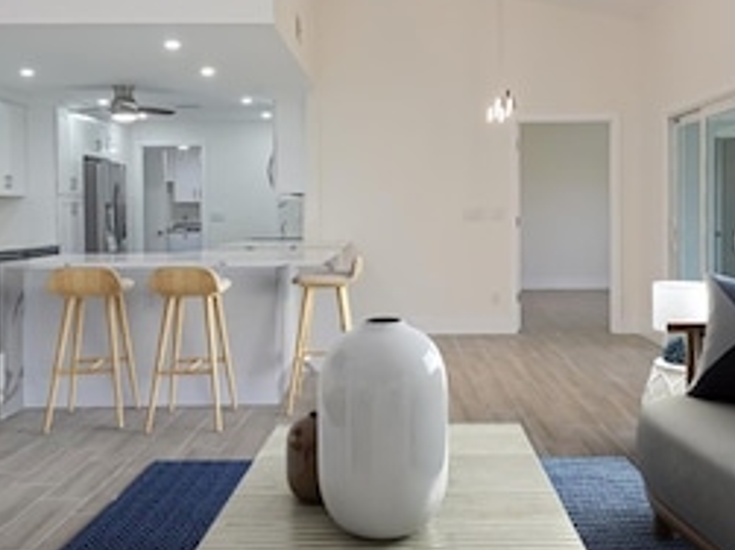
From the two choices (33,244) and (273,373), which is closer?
(273,373)

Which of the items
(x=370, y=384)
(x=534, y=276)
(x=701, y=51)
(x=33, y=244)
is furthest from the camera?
(x=534, y=276)

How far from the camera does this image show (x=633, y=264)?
730 centimetres

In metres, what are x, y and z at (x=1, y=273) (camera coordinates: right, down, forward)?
(-2.14, -0.03, 4.86)

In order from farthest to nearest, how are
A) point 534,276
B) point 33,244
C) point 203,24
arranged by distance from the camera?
1. point 534,276
2. point 33,244
3. point 203,24

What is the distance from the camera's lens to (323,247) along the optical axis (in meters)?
6.53

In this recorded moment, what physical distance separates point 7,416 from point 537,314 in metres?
5.65

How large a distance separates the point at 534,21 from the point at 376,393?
6422 millimetres

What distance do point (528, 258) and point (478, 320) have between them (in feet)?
14.3

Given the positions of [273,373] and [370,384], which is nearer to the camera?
[370,384]

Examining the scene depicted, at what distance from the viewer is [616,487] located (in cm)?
324

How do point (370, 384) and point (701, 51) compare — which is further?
point (701, 51)

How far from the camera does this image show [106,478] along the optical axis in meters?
3.59

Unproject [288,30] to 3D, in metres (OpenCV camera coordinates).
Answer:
(-0.50, -1.61, 5.10)

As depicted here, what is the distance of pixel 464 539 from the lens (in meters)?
1.62

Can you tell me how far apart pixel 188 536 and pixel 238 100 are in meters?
5.54

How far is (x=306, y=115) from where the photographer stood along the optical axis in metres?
7.35

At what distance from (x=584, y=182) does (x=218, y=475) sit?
9.08m

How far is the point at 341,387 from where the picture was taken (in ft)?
5.21

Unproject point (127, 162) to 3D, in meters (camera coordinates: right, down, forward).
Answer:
(-2.71, -1.33, 9.21)

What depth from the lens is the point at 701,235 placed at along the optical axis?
6.16 metres

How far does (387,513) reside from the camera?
159 cm

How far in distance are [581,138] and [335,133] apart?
210 inches
